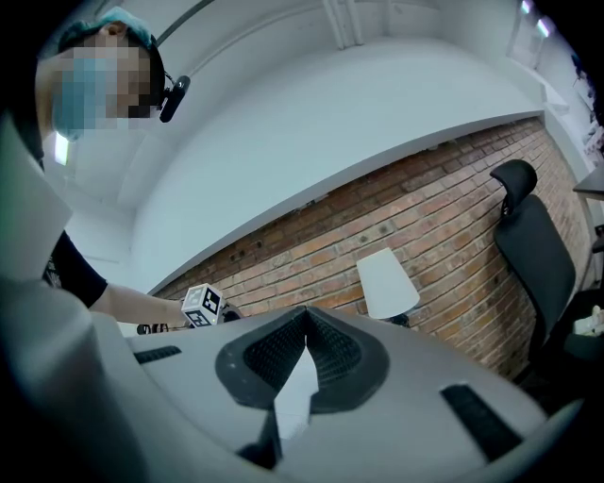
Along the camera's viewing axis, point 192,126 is 28.6 inches out.
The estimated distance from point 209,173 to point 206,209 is 9.3 inches.
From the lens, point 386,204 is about 20.3 inches away.
